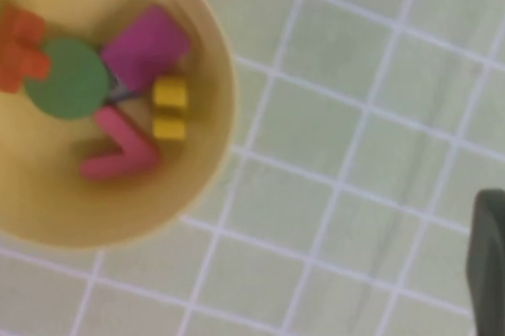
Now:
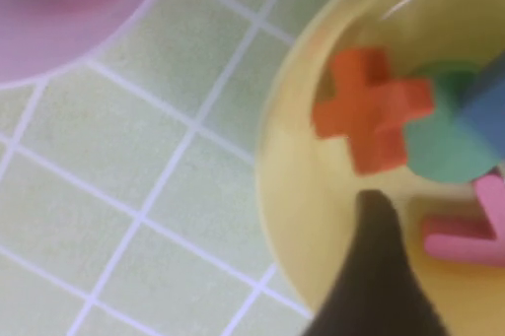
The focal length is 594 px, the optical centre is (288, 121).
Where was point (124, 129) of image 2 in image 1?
out of view
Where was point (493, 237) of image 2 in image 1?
[128, 148]
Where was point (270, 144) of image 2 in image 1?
out of view
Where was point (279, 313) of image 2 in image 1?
[11, 258]
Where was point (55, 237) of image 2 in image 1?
out of view
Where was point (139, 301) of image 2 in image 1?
out of view
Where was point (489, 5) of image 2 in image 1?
out of view
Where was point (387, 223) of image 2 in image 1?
on the gripper
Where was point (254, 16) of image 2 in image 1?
out of view
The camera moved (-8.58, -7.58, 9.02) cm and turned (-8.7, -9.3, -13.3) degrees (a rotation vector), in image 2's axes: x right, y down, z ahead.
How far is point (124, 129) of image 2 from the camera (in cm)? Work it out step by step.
Same point in image 1: out of view, so can't triangulate
Depth by eye ≈ 19.9 cm
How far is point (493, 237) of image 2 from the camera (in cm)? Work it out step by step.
Same point in image 1: (128, 148)
Lens distortion: small
Corrected for the turn = (128, 148) rotated by (8.7, 9.3, 13.3) degrees = (235, 33)
Disparity in x = 235 − 493 = -258 px
Pixels from centre = 235 − 288 = -53 px
Depth = (focal length × move right − pixels from centre × move ahead) / disparity = (594 × (-8.58) − (-53) × 9.02) / (-258) = (-5096.52 − (-478.06)) / (-258) = -4618.46 / (-258) = 17.9 cm
